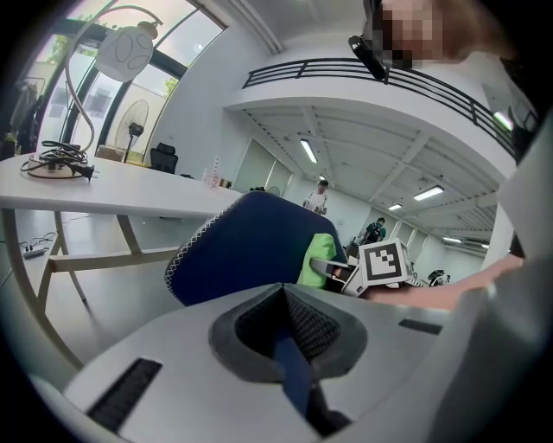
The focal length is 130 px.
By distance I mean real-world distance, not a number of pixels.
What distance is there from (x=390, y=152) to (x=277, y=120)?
8.787 ft

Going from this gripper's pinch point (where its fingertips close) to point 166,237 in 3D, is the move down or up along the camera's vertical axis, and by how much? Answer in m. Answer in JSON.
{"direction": "down", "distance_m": 0.194}

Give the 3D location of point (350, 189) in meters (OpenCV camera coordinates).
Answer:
(2.851, -1.248, 4.729)

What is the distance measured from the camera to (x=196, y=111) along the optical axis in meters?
1.996

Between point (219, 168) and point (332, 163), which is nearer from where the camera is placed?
point (219, 168)

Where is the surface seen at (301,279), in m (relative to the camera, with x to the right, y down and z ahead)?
(0.052, 0.133, 0.275)

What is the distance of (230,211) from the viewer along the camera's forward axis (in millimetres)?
248

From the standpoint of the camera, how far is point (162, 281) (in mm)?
749

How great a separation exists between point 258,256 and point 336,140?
11.166ft

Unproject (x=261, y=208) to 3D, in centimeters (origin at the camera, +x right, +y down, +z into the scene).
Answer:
(-3.7, -2.5, 27.5)

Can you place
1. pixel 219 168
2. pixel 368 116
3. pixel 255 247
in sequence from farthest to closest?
pixel 219 168
pixel 368 116
pixel 255 247

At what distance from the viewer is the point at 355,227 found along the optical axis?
469.6 cm

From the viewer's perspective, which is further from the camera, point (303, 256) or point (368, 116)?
point (368, 116)

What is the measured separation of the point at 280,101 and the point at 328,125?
43.53 inches

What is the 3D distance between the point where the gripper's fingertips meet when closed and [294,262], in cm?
17.8

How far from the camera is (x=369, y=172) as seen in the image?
3316mm

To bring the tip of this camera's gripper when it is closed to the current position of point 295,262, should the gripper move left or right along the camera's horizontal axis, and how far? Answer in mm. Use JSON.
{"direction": "right", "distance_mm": 31}

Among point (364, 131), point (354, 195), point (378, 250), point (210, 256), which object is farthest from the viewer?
point (354, 195)

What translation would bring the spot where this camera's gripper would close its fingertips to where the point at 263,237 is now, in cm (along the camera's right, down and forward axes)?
(-3.8, -1.9, 15.2)

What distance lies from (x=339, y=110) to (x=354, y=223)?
4.113 meters

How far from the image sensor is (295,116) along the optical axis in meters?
2.373

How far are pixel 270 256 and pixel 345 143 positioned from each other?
9.962 feet

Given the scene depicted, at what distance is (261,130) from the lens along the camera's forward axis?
138.70 inches

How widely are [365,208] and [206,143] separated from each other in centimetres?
569.1

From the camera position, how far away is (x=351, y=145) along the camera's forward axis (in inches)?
90.90

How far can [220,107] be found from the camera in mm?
2330

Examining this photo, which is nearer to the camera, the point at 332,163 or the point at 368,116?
the point at 368,116
